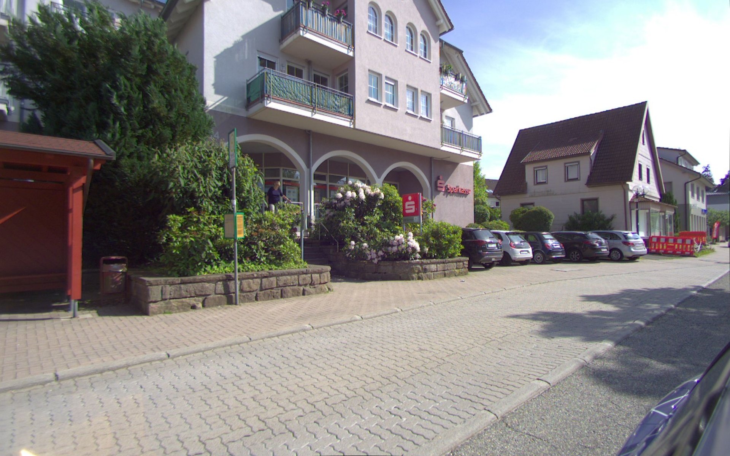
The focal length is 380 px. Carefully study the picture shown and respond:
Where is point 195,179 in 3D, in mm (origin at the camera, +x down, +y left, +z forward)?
(-891, 3413, 7822)

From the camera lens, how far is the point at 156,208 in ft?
29.8

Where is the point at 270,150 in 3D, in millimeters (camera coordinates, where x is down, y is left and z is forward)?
(-3160, 4035, 16970)

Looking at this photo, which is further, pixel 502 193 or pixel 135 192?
pixel 502 193

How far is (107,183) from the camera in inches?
330

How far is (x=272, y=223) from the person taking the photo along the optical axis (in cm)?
888

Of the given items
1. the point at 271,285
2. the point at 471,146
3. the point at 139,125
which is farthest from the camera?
the point at 471,146

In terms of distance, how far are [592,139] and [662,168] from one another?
1453 cm

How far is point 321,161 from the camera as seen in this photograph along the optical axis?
15.9m

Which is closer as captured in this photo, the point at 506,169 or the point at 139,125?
the point at 139,125

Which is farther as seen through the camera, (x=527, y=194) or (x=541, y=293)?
(x=527, y=194)

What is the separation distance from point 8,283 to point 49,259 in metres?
0.70

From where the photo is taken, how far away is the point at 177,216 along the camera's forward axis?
7496 mm

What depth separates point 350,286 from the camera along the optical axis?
9627mm

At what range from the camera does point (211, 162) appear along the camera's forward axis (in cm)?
803

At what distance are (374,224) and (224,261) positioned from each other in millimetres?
5413

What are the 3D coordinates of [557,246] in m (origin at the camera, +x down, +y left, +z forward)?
(0.99, -9.09, 17.36)

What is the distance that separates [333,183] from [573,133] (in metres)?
22.9

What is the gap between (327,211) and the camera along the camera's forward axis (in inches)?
472

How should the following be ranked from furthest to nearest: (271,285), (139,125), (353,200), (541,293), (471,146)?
(471,146) → (353,200) → (541,293) → (139,125) → (271,285)

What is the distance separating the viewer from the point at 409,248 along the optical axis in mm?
11016

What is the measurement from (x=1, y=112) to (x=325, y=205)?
38.8ft

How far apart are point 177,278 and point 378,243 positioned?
5.89 meters
